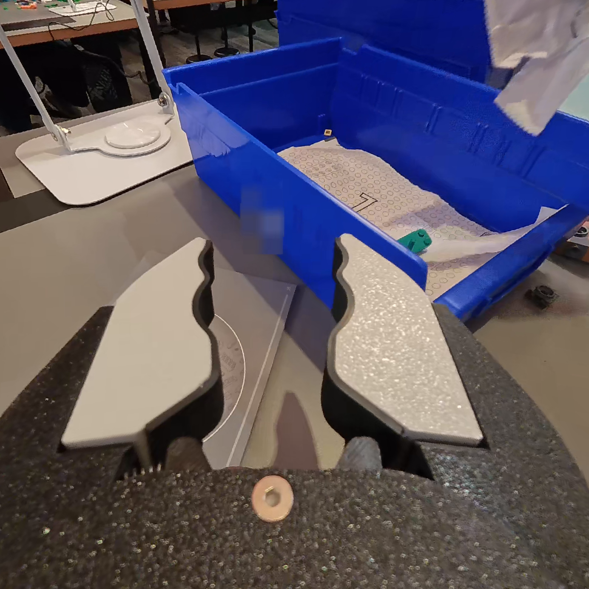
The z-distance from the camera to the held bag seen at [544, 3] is 205 mm.
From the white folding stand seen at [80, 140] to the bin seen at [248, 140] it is 283 mm.
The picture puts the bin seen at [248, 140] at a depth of 210 mm.
